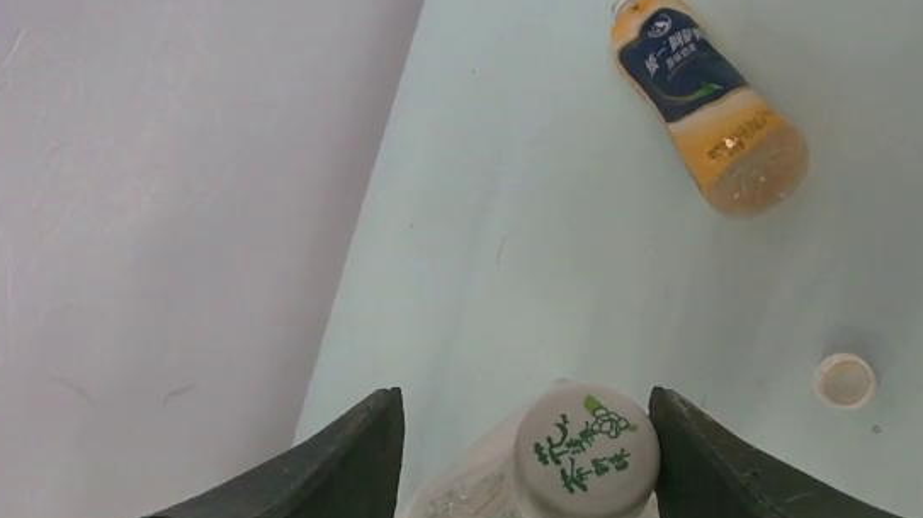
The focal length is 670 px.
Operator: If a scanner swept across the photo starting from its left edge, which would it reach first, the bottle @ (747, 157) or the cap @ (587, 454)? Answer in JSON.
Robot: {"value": "the cap"}
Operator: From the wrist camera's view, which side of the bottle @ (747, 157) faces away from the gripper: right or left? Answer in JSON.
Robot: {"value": "right"}
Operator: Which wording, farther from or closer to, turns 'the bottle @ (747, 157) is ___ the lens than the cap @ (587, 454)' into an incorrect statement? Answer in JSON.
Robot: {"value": "closer to"}
